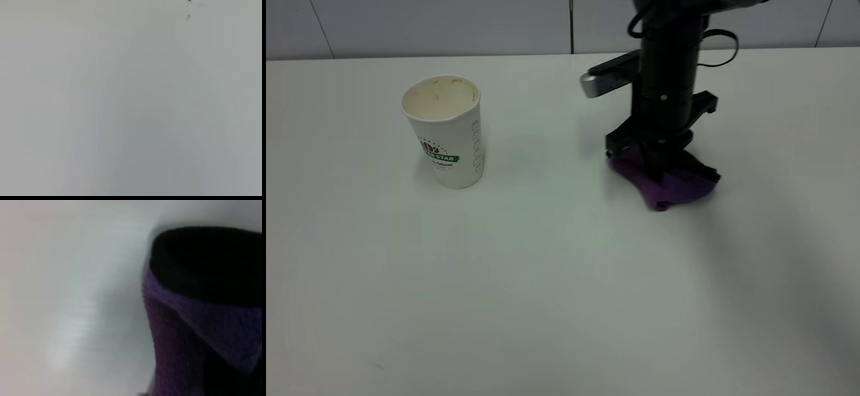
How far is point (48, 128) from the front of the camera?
511mm

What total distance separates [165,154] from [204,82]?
8.3 centimetres

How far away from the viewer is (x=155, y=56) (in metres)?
0.531

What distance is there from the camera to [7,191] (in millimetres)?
490

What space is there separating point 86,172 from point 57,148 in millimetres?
37

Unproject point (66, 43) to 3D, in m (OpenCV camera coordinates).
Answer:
(-0.065, -0.055, 0.551)

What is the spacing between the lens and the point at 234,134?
48.3 cm

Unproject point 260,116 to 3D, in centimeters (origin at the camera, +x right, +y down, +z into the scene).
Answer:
(12.1, 1.8, 48.8)

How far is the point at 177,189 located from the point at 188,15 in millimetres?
185

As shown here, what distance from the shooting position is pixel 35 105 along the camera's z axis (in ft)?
1.719

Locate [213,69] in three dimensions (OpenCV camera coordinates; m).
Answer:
(0.081, -0.029, 0.516)

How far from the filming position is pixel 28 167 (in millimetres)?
497

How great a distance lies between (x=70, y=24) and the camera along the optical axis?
22.10 inches

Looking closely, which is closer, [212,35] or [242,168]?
[242,168]

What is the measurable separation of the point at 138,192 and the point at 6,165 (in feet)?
0.404

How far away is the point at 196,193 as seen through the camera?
46.5cm

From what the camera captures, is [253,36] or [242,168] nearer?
[242,168]

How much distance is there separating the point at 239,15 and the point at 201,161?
6.44 inches

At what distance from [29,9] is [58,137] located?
6.02 inches

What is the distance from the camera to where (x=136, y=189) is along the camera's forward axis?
1.556ft
